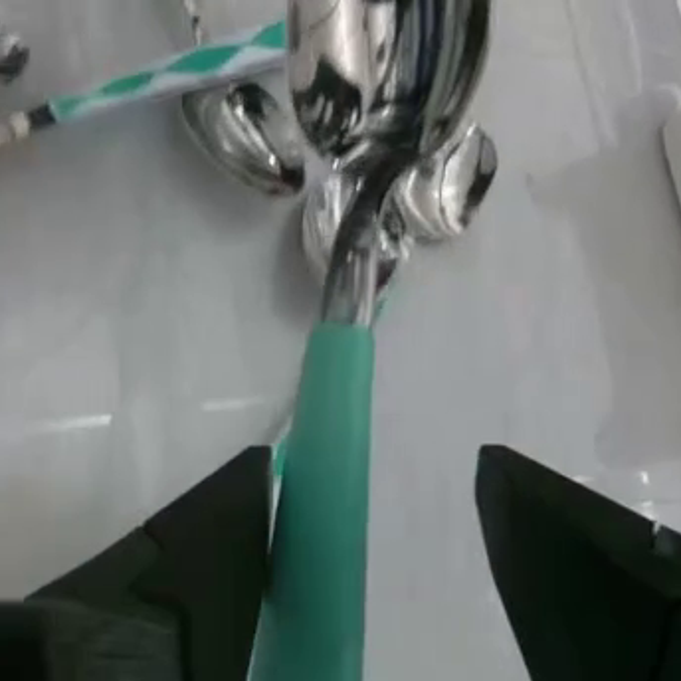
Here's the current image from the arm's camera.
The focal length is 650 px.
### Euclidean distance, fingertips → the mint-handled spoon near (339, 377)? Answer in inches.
~0.7 in

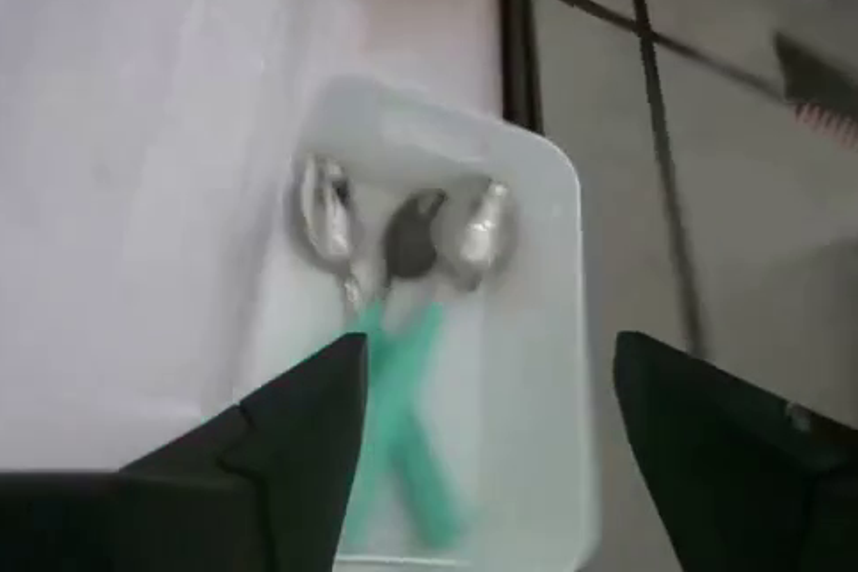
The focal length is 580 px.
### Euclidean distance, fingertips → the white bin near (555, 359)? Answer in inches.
~6.2 in

